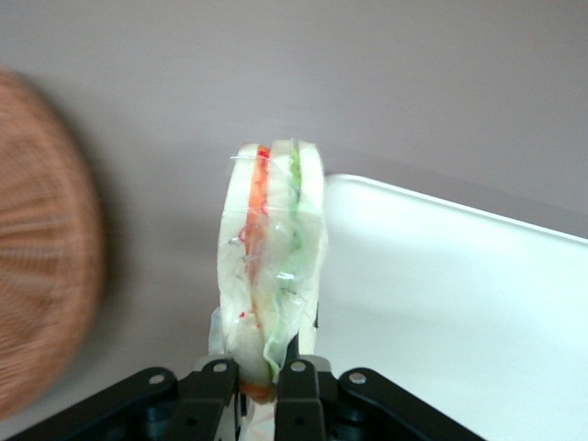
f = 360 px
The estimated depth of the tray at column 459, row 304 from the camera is 11.9 in.
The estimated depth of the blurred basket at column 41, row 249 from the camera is 11.0 in.
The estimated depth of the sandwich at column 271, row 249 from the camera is 5.2 in.
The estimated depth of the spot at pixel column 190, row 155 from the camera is 11.3 in.
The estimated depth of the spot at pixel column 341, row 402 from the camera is 4.2 in.
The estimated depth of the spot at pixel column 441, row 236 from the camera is 11.6 in.
